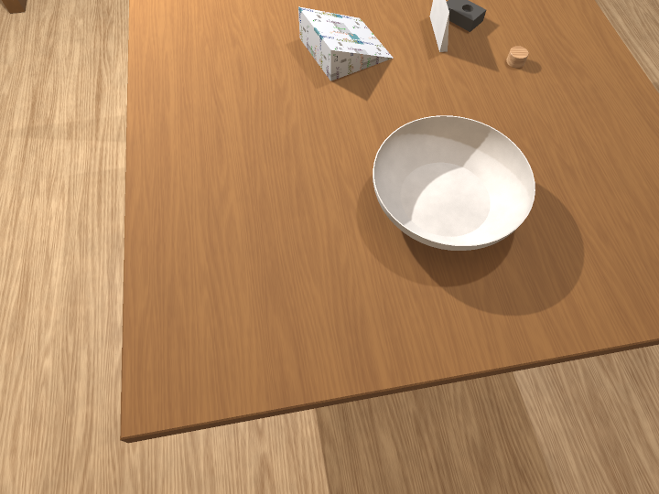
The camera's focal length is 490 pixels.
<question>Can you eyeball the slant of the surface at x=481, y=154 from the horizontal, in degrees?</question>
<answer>Approximately 41°</answer>
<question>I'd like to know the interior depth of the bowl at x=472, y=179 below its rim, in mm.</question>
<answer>Approximately 52 millimetres</answer>
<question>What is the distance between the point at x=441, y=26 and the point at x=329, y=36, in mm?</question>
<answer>Approximately 193 millimetres</answer>
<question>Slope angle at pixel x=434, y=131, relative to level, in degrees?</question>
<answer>Approximately 58°</answer>
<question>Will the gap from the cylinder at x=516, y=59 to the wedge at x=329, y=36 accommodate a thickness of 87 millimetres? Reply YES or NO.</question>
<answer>YES</answer>
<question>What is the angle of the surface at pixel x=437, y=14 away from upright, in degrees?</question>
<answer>Approximately 0°</answer>
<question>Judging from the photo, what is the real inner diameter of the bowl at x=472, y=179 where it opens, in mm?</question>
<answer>Approximately 209 millimetres</answer>
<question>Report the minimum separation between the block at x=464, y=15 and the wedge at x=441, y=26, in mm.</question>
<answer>Approximately 6 millimetres</answer>
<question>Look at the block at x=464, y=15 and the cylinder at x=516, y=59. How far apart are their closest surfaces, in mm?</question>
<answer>Approximately 85 millimetres</answer>
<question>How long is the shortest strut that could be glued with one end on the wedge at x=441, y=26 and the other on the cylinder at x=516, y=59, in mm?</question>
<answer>Approximately 100 millimetres</answer>
